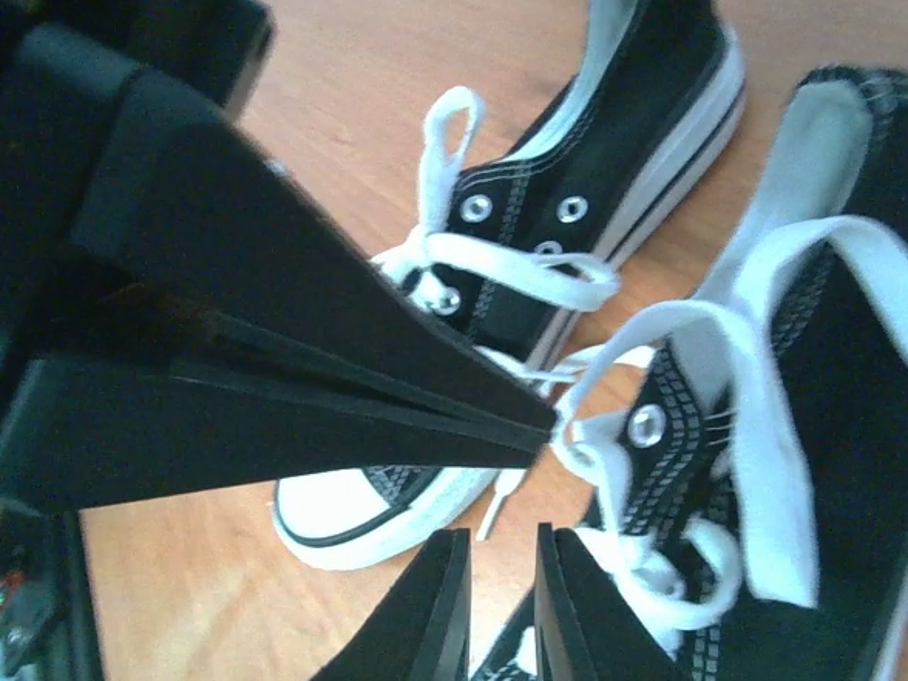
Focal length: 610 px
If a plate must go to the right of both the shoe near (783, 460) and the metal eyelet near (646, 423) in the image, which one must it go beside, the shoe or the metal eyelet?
the shoe

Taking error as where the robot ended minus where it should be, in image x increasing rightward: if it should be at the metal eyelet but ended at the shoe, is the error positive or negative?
positive

